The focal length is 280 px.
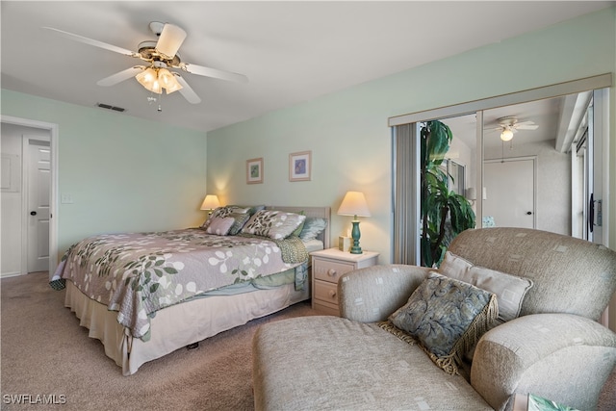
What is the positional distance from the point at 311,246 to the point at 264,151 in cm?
164

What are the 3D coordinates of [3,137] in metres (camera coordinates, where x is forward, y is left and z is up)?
(4.11, 4.40, 0.99)

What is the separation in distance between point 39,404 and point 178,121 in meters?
3.71

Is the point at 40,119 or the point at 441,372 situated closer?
the point at 441,372

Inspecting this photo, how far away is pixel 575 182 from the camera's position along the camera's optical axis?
2.03 m

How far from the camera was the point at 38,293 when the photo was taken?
3334 mm

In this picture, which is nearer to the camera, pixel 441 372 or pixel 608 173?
pixel 441 372

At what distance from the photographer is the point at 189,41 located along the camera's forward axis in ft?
7.09

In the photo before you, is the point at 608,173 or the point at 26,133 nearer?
the point at 608,173

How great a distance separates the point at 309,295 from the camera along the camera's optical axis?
311cm

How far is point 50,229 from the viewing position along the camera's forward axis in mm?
3473

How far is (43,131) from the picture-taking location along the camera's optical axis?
4.33 meters

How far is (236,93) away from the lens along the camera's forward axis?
3.21m

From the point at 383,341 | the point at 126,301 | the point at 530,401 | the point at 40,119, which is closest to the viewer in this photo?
the point at 530,401

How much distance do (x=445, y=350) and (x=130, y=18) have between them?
2.65 metres

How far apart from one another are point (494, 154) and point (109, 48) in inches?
113

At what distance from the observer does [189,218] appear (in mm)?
4797

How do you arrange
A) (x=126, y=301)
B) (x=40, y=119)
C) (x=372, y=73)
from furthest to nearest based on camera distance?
(x=40, y=119)
(x=372, y=73)
(x=126, y=301)

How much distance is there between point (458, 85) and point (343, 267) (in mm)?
1830

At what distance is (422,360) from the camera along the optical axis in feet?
3.81

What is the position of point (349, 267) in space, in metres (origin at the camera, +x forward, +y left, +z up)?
(2.54, -0.37, -0.55)

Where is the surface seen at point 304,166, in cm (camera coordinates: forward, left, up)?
(350, 4, 47)

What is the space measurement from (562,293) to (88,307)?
3.07 meters
